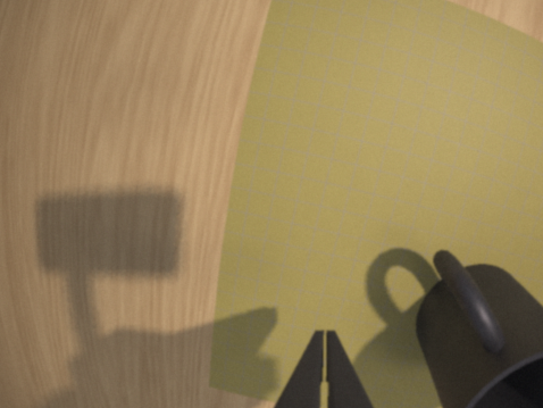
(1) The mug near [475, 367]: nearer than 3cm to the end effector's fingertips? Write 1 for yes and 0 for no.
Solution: 0
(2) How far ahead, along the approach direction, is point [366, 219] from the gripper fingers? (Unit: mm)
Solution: Looks like 61mm.
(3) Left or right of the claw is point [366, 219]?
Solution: Pretty sure it's right.
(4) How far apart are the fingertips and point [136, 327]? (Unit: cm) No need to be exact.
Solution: Looks like 15cm.
